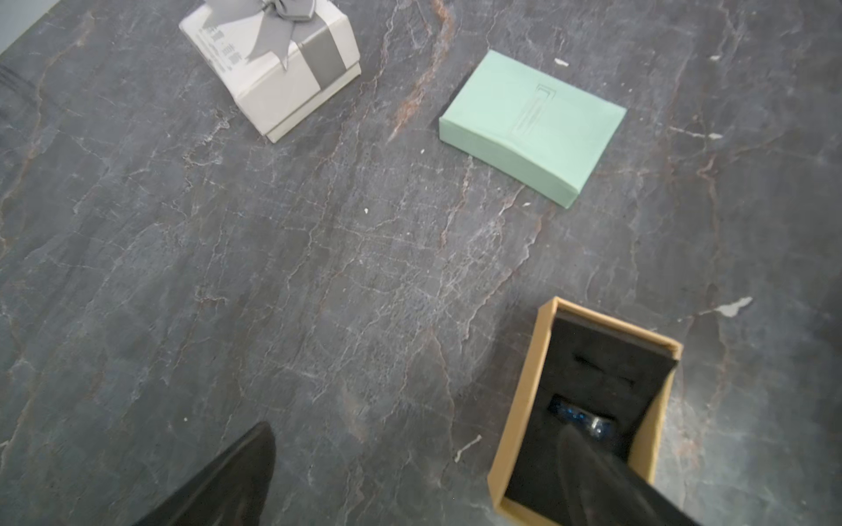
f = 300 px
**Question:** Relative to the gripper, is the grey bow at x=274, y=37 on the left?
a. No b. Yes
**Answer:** b

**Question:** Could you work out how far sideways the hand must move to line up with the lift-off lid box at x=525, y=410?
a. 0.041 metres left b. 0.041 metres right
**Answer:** b

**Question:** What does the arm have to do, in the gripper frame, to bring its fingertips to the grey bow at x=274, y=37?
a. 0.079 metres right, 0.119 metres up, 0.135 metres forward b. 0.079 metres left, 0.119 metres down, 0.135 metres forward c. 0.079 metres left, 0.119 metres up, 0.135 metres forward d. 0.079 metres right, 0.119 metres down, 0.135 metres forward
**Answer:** c

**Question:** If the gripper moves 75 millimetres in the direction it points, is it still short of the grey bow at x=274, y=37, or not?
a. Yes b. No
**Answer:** a

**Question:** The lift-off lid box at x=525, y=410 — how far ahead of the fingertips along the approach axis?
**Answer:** 0.015 metres

